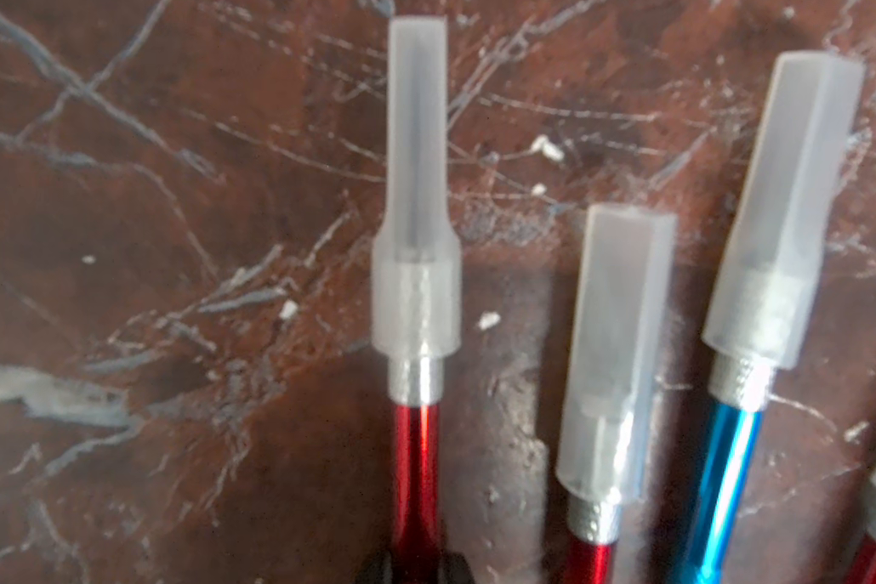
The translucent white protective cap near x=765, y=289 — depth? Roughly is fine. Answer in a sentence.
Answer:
The camera sees the translucent white protective cap near x=765, y=289 at a depth of 8 centimetres.
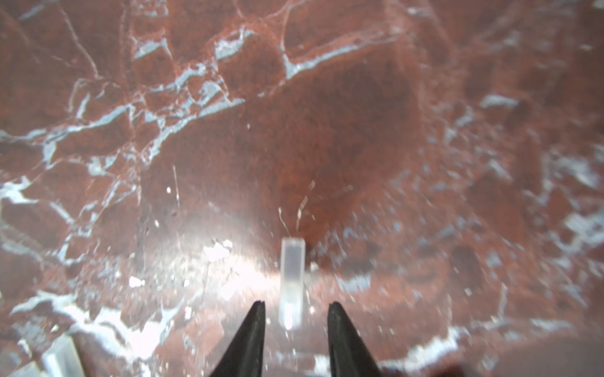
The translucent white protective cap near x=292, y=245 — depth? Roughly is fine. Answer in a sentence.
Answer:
The camera sees the translucent white protective cap near x=292, y=245 at a depth of 11 centimetres.
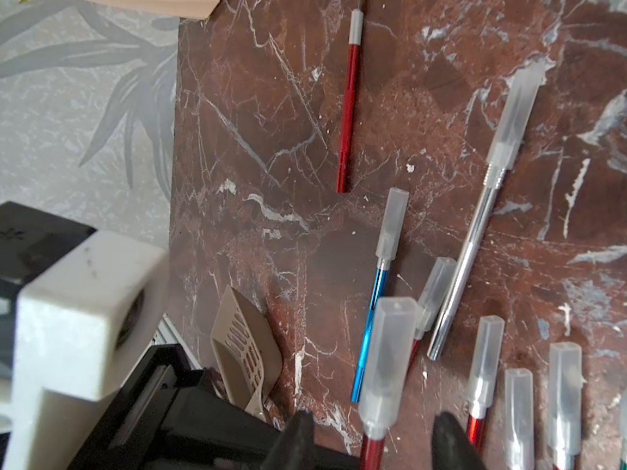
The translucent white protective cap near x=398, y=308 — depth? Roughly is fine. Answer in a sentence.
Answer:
The camera sees the translucent white protective cap near x=398, y=308 at a depth of 10 centimetres.
